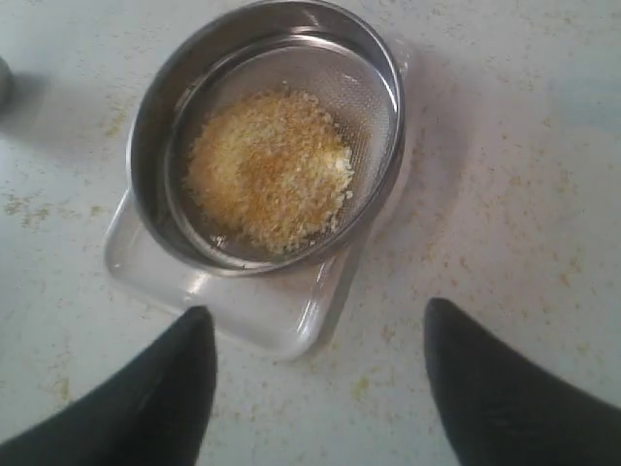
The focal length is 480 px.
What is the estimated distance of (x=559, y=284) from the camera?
0.31 m

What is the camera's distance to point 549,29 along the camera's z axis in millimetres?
364

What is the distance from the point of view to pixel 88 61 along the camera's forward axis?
0.48 metres

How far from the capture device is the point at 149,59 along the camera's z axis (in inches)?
18.02

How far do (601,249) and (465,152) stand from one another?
0.352 ft

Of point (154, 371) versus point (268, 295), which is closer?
point (154, 371)

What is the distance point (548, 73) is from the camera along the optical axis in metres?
0.35

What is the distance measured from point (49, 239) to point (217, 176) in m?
0.17

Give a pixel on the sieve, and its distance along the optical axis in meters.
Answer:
(156,127), 0.397 meters

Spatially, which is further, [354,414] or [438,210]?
[438,210]

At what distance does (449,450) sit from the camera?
0.978 ft

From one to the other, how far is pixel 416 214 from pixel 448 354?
0.826 ft

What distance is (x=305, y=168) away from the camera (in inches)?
14.02

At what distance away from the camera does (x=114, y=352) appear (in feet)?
1.24

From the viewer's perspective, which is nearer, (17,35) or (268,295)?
(268,295)

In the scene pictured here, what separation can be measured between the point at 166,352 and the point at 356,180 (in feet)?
0.87

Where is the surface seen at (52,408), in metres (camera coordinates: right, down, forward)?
(-0.200, 0.152, 0.377)

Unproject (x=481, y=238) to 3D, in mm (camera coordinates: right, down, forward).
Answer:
(118, 17, 330)
